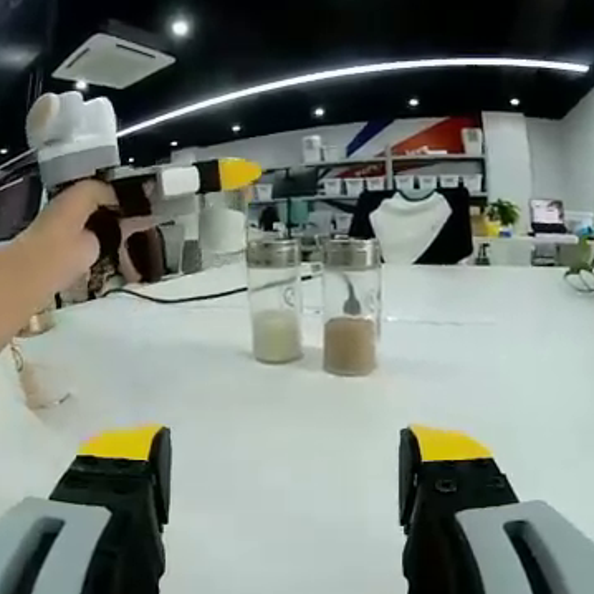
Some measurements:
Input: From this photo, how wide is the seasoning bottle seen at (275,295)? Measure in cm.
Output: 5.1 centimetres.
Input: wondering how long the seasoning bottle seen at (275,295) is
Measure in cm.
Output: 12.4 centimetres.
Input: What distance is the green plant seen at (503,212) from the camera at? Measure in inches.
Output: 103.7 inches.
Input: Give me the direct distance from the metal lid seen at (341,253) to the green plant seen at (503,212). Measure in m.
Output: 3.059 metres.
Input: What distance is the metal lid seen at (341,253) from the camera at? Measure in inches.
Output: 11.7 inches.
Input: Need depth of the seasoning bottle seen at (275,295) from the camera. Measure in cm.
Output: 33.6 centimetres.
